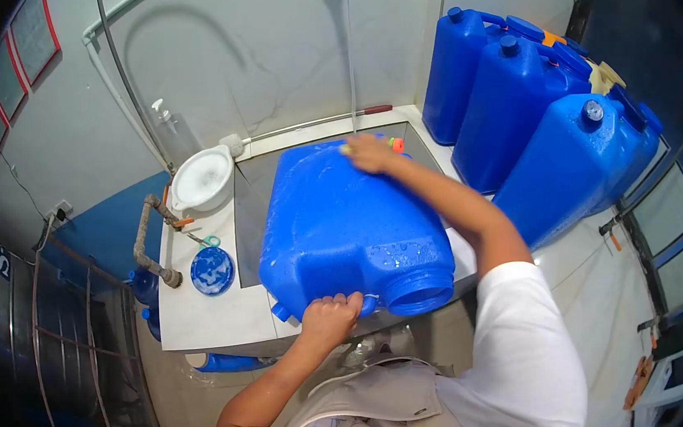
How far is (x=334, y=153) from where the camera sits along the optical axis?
20.97 inches

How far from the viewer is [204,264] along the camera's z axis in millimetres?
548

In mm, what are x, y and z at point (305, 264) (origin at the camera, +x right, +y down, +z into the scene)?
(-55, 78, 380)

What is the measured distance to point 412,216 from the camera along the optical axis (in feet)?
1.282

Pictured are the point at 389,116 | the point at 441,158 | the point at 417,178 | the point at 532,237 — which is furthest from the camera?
the point at 389,116

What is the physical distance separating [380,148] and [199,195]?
1.616ft

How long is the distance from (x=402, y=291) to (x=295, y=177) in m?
0.306

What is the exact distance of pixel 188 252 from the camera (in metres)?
0.592

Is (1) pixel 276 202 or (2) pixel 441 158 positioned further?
(2) pixel 441 158

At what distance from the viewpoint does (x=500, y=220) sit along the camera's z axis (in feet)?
0.821

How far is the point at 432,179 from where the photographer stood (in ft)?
1.133

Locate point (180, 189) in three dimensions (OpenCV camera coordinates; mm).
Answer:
(-471, -68, 625)

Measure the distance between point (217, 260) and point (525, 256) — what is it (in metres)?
0.609

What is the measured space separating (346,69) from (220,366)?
1.300 m

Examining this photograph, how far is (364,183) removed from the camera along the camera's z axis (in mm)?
453

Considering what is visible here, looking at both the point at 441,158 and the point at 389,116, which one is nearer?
the point at 441,158

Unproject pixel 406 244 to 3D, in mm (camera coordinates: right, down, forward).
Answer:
(96, 46, 366)

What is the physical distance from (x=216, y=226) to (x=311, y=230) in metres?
0.375

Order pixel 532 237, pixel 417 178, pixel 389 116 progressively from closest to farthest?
pixel 417 178 → pixel 532 237 → pixel 389 116

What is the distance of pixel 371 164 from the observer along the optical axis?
44.3cm

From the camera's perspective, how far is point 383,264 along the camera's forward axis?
14.20 inches

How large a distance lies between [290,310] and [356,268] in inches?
5.35
